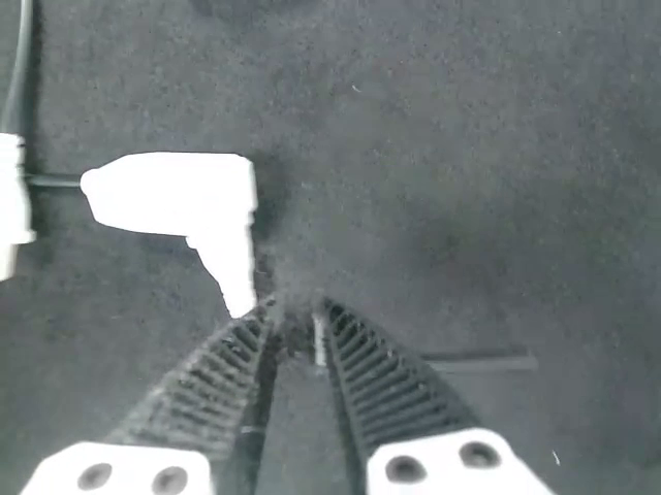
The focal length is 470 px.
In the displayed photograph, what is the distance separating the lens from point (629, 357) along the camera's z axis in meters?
0.201

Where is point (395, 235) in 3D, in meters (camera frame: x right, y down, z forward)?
(0.028, -0.002, 0.187)

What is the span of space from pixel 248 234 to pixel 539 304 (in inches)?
4.83

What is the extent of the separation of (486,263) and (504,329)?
0.029 meters

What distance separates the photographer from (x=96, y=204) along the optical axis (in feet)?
0.523

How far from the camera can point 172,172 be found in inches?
6.03

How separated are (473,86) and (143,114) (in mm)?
125

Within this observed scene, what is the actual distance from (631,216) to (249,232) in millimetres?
155

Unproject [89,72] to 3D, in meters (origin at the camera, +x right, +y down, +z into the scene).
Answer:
(-0.085, -0.061, 0.171)

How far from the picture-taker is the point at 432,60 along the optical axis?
179 millimetres

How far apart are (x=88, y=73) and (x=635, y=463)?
0.279m

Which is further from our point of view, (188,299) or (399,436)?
(188,299)

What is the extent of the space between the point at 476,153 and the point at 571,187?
0.042m

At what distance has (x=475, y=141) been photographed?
0.184 metres

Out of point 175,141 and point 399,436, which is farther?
point 175,141

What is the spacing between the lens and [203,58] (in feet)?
0.569

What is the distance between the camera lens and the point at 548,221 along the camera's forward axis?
7.50 inches

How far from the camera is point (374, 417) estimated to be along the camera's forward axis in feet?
0.284

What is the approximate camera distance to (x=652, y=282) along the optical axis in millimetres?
197

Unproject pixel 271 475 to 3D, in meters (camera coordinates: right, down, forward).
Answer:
(-0.022, 0.098, 0.196)
